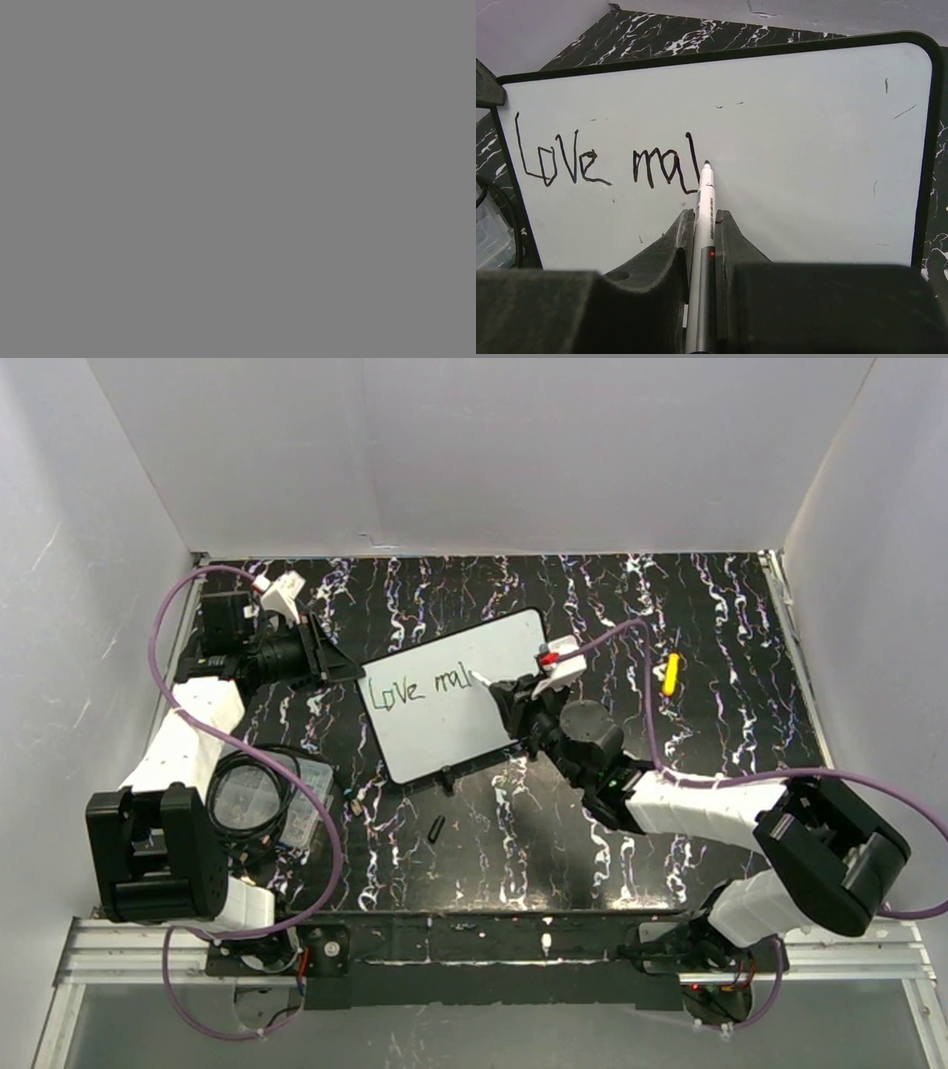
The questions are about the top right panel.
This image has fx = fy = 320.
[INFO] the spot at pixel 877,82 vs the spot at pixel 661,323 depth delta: 0.111m
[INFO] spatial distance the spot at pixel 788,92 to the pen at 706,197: 0.076m
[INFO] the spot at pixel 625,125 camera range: 0.218m
